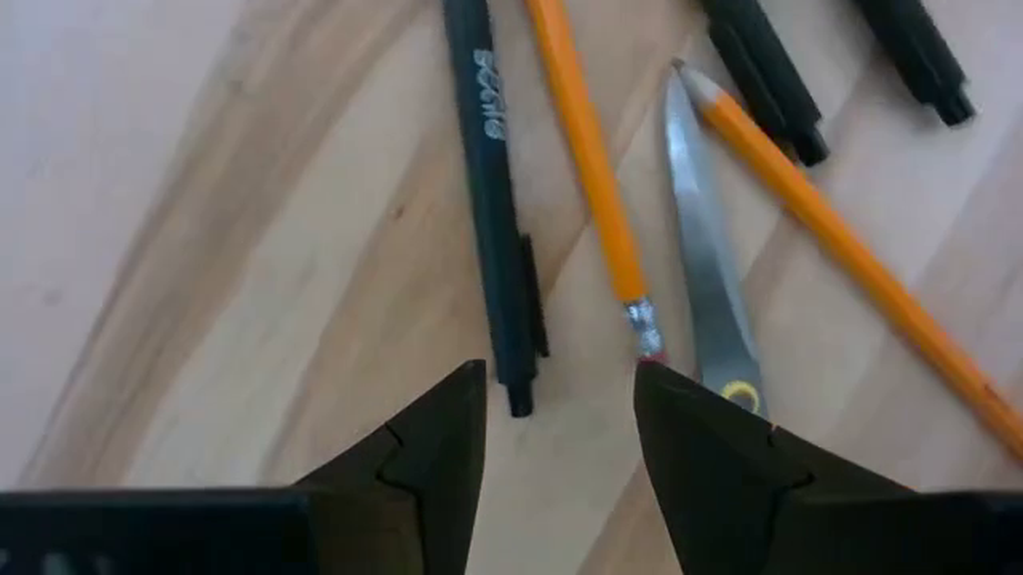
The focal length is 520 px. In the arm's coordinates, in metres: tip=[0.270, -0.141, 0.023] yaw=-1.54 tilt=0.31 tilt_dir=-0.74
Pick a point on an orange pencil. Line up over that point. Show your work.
Orange pencil: pixel (585, 147)
Where the gripper would land: (539, 358)
Offset right in the picture ~ 0.013 m
Offset up in the picture ~ 0.052 m
Picture right, in the arm's axes = (cos(yaw), sin(yaw)) = (cos(-1.54), sin(-1.54)) = (0.031, -1.000)
Picture up, in the arm's axes = (-sin(yaw), cos(yaw)) = (1.000, 0.031)
Move = offset right * picture right + offset up * picture up = 0.013 * (0.031, -1.000) + 0.052 * (1.000, 0.031) = (0.052, -0.011) m
Target = tip + move = (0.270, -0.141) + (0.052, -0.011) = (0.322, -0.152) m
Length of the move = sqrt(0.052**2 + (-0.011)**2) = 0.053 m
Lined up before moving (within 0.02 m)? 0.053 >= 0.02, so no
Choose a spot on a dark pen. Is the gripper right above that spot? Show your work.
Dark pen: pixel (496, 176)
Where the gripper would land: (539, 358)
Offset right in the picture ~ -0.010 m
Offset up in the picture ~ 0.044 m
Picture right, in the arm's axes = (cos(yaw), sin(yaw)) = (cos(-1.54), sin(-1.54)) = (0.031, -1.000)
Picture up, in the arm's axes = (-sin(yaw), cos(yaw)) = (1.000, 0.031)
Move = offset right * picture right + offset up * picture up = -0.010 * (0.031, -1.000) + 0.044 * (1.000, 0.031) = (0.044, 0.011) m
Target = tip + move = (0.270, -0.141) + (0.044, 0.011) = (0.314, -0.130) m
Length of the move = sqrt(0.044**2 + 0.011**2) = 0.045 m
Lined up (within 0.02 m)? 0.045 >= 0.02, so no
